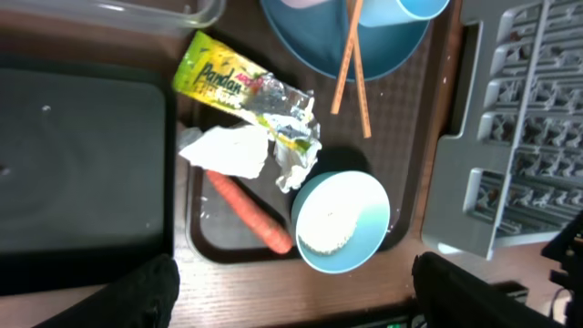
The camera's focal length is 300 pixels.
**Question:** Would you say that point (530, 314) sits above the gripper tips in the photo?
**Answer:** No.

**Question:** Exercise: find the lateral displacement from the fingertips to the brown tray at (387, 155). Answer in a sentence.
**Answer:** The TCP must translate sideways to align with the brown tray at (387, 155), by 0.12 m to the right.

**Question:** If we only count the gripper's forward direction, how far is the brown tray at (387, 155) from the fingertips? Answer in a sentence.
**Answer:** The forward distance from the fingertips along the gripper's pointing direction to the brown tray at (387, 155) is 0.29 m.

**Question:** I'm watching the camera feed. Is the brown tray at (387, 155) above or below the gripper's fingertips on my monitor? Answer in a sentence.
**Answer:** In the image, the brown tray at (387, 155) is above the gripper's fingertips.

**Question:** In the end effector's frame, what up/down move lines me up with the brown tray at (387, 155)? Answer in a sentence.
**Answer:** The up/down move of the end effector in its own frame that lines it up with the brown tray at (387, 155) is 0.09 m down.

